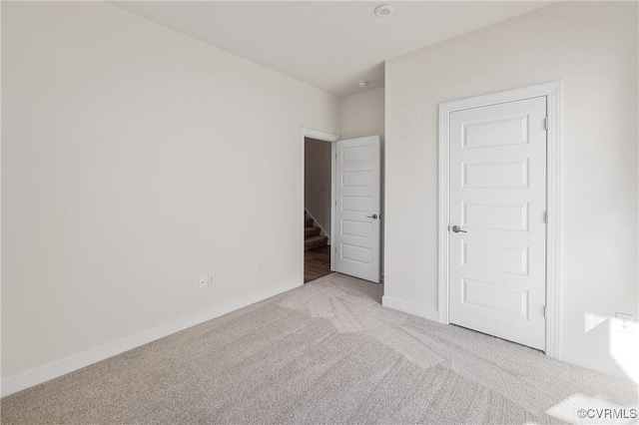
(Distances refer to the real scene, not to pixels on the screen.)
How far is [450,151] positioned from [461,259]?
1.04 m

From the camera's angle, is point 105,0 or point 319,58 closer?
point 105,0

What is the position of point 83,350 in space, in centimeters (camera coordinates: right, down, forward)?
(-179, 105, 218)

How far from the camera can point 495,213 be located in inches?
99.3

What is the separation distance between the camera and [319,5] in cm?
226

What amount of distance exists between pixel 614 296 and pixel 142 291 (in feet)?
12.0

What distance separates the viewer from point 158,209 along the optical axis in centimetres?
257

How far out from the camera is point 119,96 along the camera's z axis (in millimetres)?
2314

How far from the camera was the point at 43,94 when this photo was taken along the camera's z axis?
1.97 m

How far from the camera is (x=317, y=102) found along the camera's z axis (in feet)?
13.5

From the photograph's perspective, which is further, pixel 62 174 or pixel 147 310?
pixel 147 310

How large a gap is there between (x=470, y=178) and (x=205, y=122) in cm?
261

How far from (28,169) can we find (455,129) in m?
3.36

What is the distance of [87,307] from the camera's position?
220 centimetres

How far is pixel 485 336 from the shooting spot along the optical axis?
258 centimetres

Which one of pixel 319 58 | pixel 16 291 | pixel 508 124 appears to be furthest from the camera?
pixel 319 58

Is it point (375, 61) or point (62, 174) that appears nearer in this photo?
point (62, 174)

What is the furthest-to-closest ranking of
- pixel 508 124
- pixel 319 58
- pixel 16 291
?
pixel 319 58 > pixel 508 124 > pixel 16 291

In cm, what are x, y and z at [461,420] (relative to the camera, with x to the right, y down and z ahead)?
(81, 118, 163)

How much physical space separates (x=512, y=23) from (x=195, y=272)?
11.9ft

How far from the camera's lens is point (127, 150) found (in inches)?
93.2

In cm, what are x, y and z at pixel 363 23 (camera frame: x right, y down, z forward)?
(39, -165, 251)

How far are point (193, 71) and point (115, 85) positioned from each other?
0.72m
